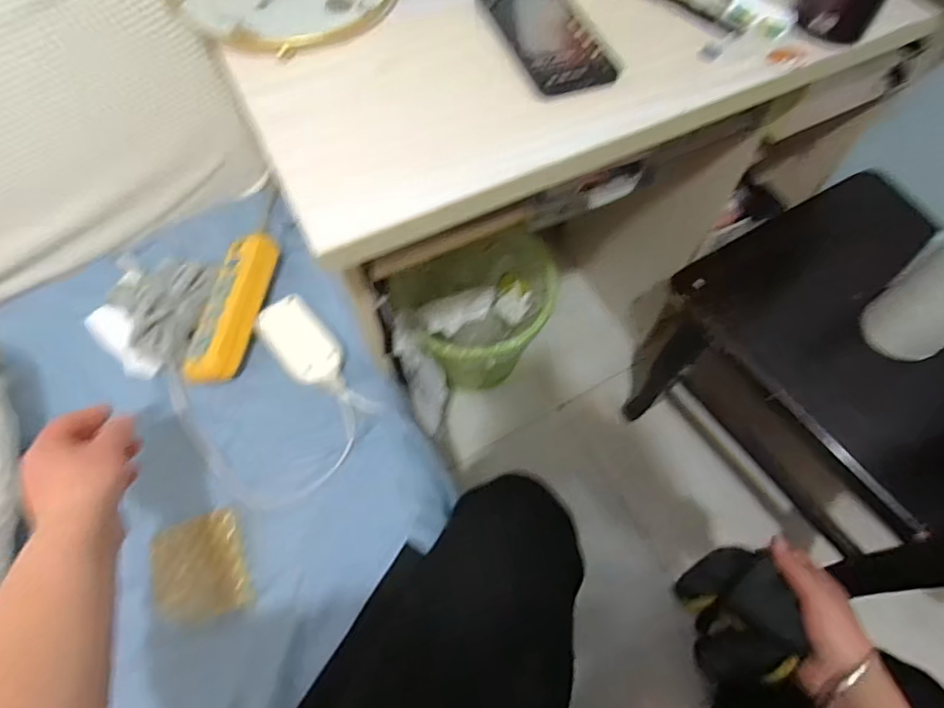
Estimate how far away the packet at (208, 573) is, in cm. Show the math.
Endpoints: (202, 513), (201, 623)
Actual size ≈ 9.8 cm
Size in the image = √((202 - 201)² + (623 - 513)²) = 110 px
Focal length ≈ 560 px
Depth = focal length × actual size / size in the image = 560 × 9.8 / 110 = 49.9 cm
